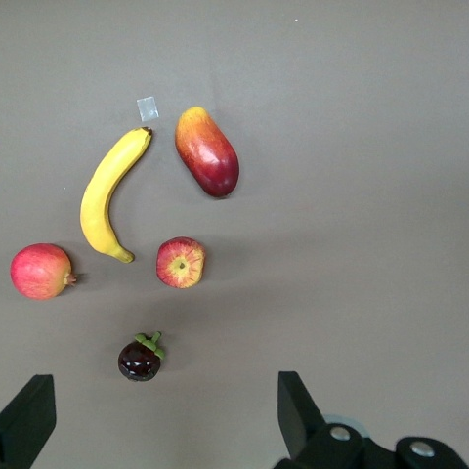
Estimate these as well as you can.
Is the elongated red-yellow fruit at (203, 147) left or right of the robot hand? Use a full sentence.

The elongated red-yellow fruit at (203, 147) lies to the gripper's right.

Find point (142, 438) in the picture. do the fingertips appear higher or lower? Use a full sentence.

In the picture, the fingertips appear higher than point (142, 438).

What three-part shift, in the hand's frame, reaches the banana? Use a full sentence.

Seen from the gripper's frame, the fingertips reach the banana by moving 6.9 centimetres left, 15.4 centimetres up and 34.7 centimetres forward.

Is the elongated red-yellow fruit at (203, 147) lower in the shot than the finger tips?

No.

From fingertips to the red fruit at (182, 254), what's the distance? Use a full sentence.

The red fruit at (182, 254) lies roughly 33.4 centimetres from the fingertips.

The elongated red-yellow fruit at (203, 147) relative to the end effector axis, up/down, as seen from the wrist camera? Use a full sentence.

In the tool frame, the up-or-down offset from the tool line to the elongated red-yellow fruit at (203, 147) is 14.9 centimetres up.

